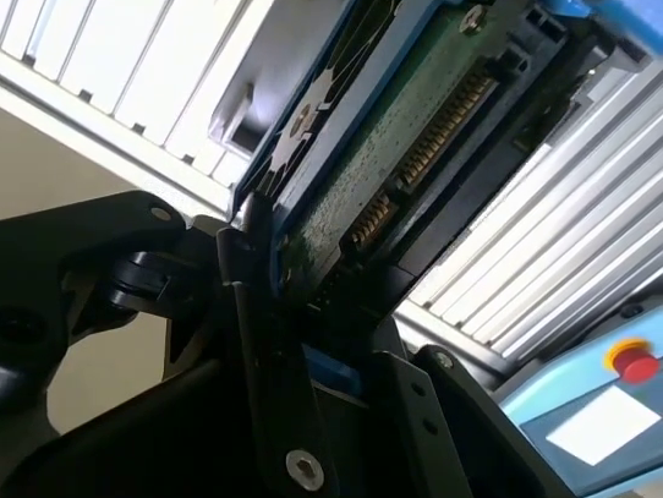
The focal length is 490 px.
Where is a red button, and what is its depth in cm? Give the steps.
Pixel: (636, 365)
Edges: (621, 351), (649, 378)
Span in the image = √((649 − 621)² + (378 − 351)²) = 39 px
Real span ≈ 2.9 cm
Distance from the camera = focal length × real span / span in the image = 490 × 2.9 / 39 = 36.4 cm
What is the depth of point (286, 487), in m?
0.063
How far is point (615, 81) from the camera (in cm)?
31.8
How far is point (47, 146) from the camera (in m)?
0.364
